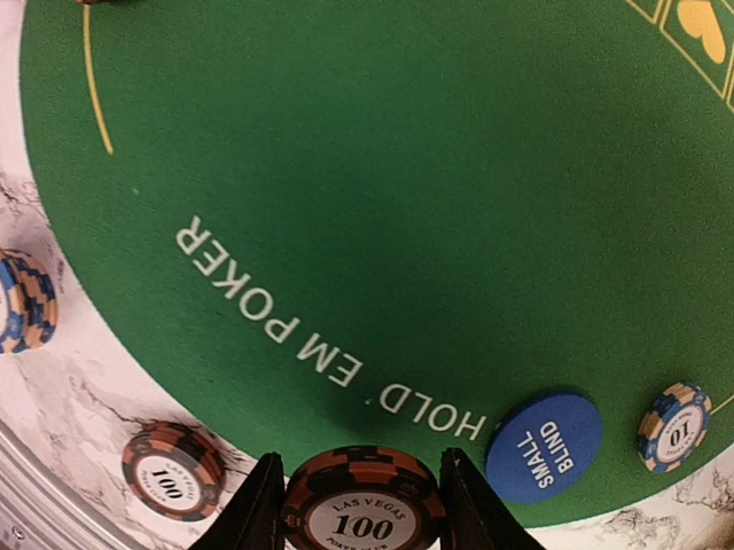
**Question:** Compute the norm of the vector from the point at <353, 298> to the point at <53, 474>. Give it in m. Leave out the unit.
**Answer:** 0.18

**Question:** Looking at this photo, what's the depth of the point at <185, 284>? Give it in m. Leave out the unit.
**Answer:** 0.12

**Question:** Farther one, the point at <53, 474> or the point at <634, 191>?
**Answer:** point at <53, 474>

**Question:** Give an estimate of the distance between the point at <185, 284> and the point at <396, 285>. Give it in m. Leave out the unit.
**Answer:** 0.07

